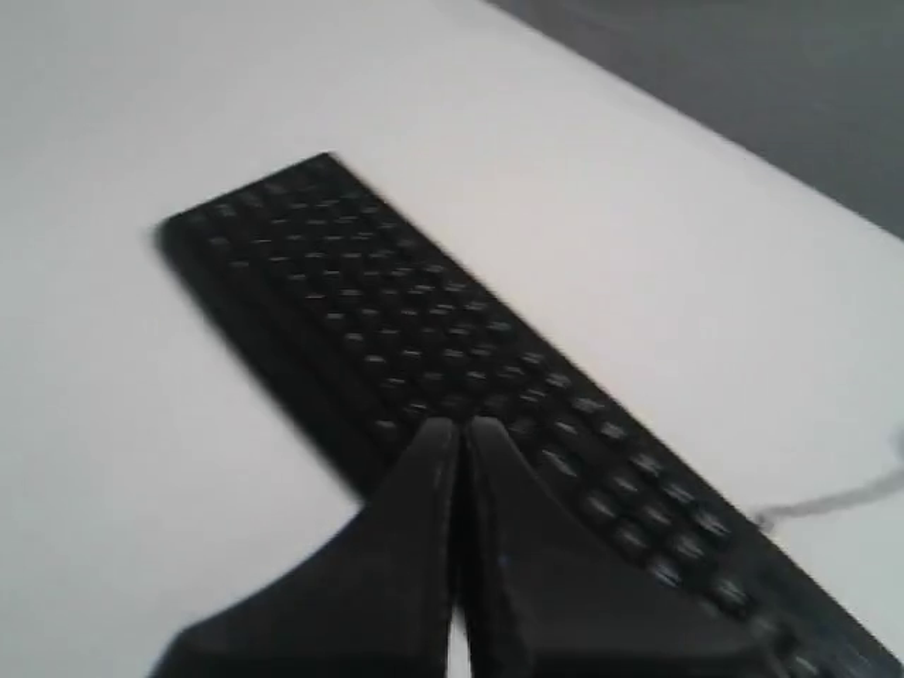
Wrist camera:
Distance from the jaw tips to the keyboard seen at (x=369, y=332) along the approach axis? [meters]
0.27 m.
Gripper needs to go left or right to reach the keyboard seen at (x=369, y=332)?
Left.
